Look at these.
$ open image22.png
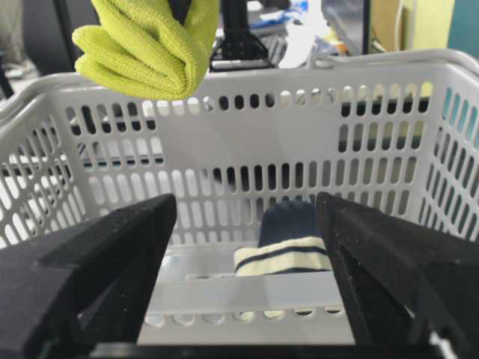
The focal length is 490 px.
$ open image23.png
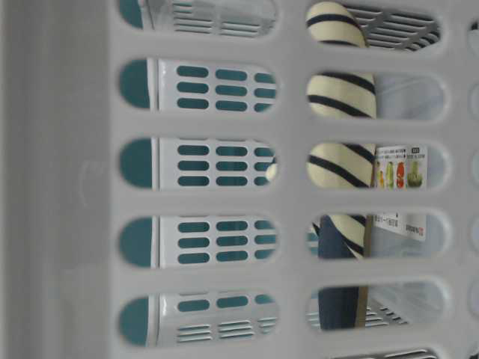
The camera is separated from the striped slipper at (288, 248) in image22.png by 0.387 m.
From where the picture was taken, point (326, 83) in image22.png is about 0.465 m away.
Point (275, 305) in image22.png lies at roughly 0.217 m from the camera.
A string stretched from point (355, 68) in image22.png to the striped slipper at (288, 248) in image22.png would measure 0.187 m.
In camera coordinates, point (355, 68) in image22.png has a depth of 0.456 m.
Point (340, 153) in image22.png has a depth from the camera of 0.510 m.
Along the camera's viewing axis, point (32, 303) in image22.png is 0.080 m out.
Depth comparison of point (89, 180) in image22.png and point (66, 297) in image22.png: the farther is point (89, 180) in image22.png.
